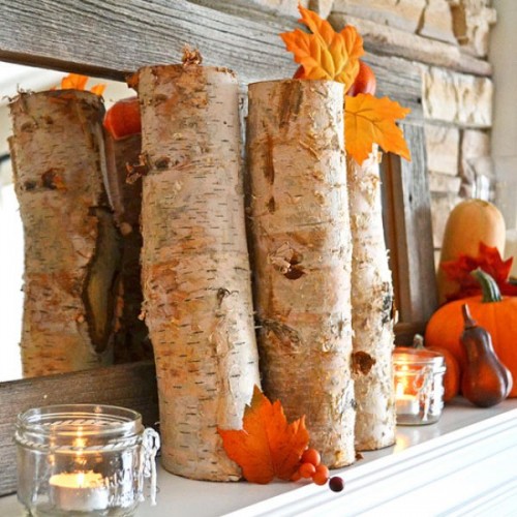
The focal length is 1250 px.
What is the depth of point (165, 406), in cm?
92.4
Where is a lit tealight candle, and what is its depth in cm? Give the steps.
Pixel: (79, 491)
Edges: (50, 489), (108, 494)
Span in the image = √((108 - 50)² + (494 - 489)²) = 58 px
True span ≈ 3.8 cm
Distance from the camera = focal length × true span / span in the image = 1250 × 3.8 / 58 = 81.9 cm
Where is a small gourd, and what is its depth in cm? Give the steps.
Pixel: (482, 366)
Edges: (465, 303), (492, 404)
Span in the image = √((492 - 465)² + (404 - 303)²) = 105 px
True span ≈ 9.6 cm
Distance from the camera = focal length × true span / span in the image = 1250 × 9.6 / 105 = 114.3 cm
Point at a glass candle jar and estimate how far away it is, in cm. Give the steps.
Pixel: (418, 385)
Edges: (417, 348), (420, 424)
Span in the image = √((420 - 417)² + (424 - 348)²) = 76 px
True span ≈ 6.5 cm
Distance from the camera = focal length × true span / span in the image = 1250 × 6.5 / 76 = 106.9 cm
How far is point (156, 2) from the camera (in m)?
1.01
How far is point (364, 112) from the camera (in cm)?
100.9
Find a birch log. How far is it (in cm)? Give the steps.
Pixel: (196, 263)
Edges: (187, 67), (206, 477)
Span in the image = √((206 - 187)² + (477 - 67)²) = 410 px
True span ≈ 30.1 cm
Distance from the camera = focal length × true span / span in the image = 1250 × 30.1 / 410 = 91.8 cm
